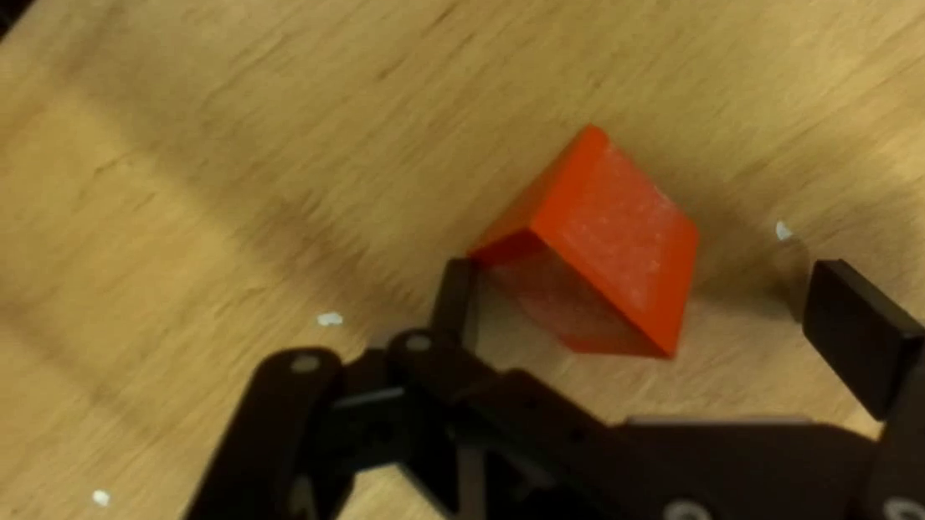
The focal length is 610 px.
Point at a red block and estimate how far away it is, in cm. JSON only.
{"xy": [586, 250], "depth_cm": 12.7}
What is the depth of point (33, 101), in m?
0.144
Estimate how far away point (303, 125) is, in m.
0.148
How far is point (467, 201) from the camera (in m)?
0.154
